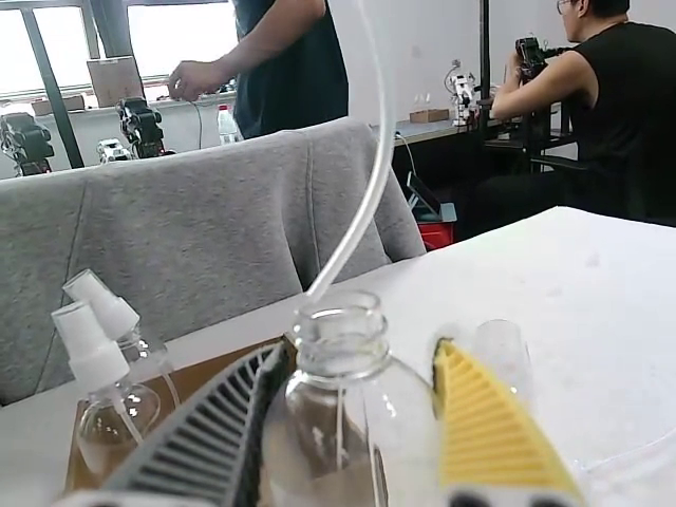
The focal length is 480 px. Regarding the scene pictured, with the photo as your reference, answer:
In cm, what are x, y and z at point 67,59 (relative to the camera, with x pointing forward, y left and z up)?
(229.7, 129.8, 93.6)

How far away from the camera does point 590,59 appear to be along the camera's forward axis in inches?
61.88

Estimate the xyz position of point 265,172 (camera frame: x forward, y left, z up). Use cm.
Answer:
(51.2, 7.7, 8.8)

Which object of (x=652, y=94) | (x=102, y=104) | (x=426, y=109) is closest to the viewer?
(x=652, y=94)

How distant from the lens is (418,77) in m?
3.147

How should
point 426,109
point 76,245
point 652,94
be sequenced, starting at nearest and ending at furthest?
point 76,245 < point 652,94 < point 426,109

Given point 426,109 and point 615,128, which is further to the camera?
point 426,109

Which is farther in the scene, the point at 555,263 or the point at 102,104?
the point at 102,104

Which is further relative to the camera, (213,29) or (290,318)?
(213,29)

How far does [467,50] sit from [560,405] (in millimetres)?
3358

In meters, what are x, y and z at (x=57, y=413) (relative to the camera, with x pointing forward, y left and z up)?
(0.434, 0.254, -0.145)

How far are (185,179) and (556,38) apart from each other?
3.807 metres

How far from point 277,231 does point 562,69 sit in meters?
1.474

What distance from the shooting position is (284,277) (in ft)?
1.789

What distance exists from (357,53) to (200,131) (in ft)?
3.628

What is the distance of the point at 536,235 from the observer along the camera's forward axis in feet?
2.217

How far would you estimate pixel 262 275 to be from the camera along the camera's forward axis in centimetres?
53.0

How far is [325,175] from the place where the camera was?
546mm

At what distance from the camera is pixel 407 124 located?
9.790 feet

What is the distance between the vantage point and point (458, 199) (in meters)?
2.310

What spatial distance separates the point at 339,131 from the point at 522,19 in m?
3.471

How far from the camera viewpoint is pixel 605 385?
0.345m

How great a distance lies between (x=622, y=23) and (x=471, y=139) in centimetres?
105.7
